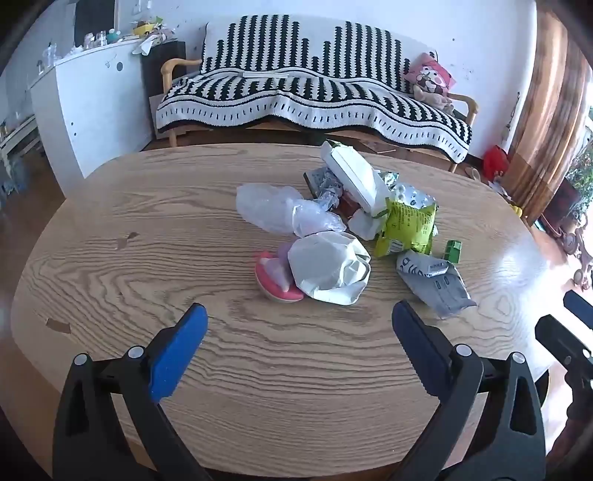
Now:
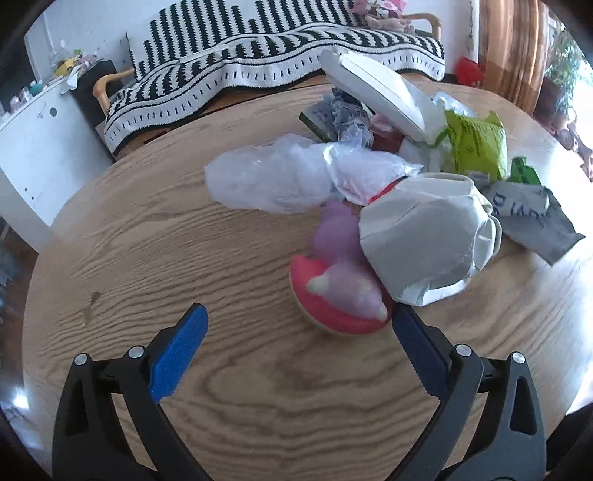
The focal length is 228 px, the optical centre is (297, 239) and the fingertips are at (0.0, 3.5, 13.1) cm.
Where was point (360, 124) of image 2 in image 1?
[332, 192]
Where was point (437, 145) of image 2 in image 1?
[378, 217]
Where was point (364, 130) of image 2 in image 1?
[334, 197]
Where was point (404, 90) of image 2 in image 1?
[370, 178]
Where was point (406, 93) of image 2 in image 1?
[371, 180]
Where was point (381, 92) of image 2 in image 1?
[350, 177]
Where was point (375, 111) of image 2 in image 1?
[344, 187]
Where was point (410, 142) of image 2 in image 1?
[362, 211]
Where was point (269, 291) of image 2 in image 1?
[247, 265]
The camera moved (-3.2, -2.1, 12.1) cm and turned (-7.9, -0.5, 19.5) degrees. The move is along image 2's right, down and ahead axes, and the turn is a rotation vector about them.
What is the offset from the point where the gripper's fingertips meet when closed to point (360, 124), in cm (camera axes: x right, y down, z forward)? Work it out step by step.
In image 1: (332, 192)
Lens distortion: too large to triangulate
Depth ≈ 16.5 cm
Right of the camera ≈ 5.2 cm
Down from the camera ≈ -9.4 cm
From the fingertips = (right, down, depth) - fingertips = (5.2, -9.4, 16.5) - (0.0, 3.5, 13.1) = (5.2, -12.9, 3.4) cm
Would closing now pinch that exact spot? no
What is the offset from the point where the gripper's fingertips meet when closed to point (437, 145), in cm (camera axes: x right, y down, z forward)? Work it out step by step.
In image 1: (378, 217)
Lens distortion: too large to triangulate
Depth ≈ 14.8 cm
Right of the camera ≈ 11.3 cm
Down from the camera ≈ -7.7 cm
From the fingertips = (right, down, depth) - fingertips = (11.3, -7.7, 14.8) - (0.0, 3.5, 13.1) = (11.3, -11.2, 1.7) cm
Would closing now pinch that exact spot? no
